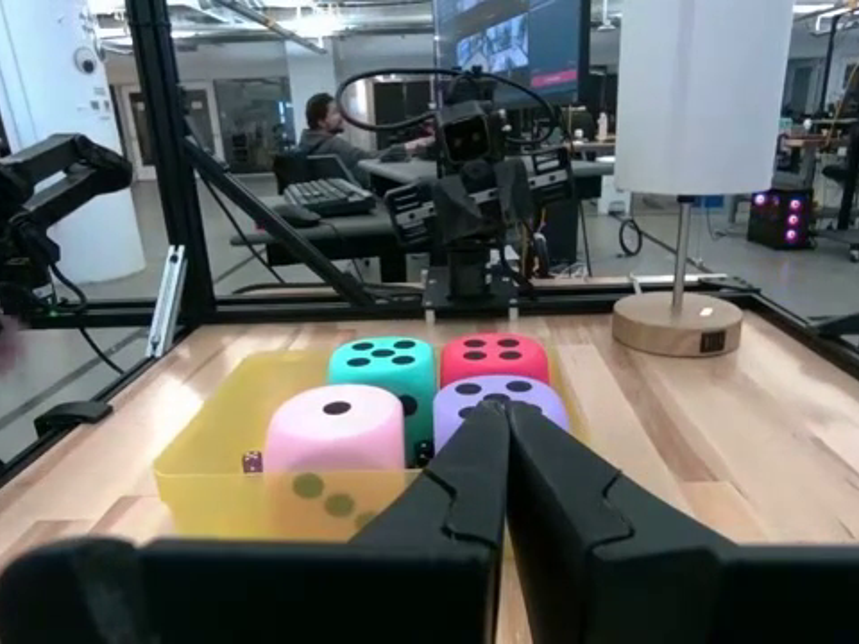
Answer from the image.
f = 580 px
<question>If the robot exchanged the positions of the pink die seen at x=337, y=423 and the red die seen at x=485, y=355, would the pink die seen at x=337, y=423 appear on the right or left of the red die seen at x=485, y=355?</question>
<answer>Right</answer>
<question>In which direction, left or right, would the yellow tray seen at x=229, y=503 travel across the frame if it were taken away from the middle?</question>
<answer>Left</answer>
<question>Scanning the image column by column from left to right, which do you reach first, the pink die seen at x=337, y=423 or the red die seen at x=485, y=355?</question>
<answer>The pink die</answer>
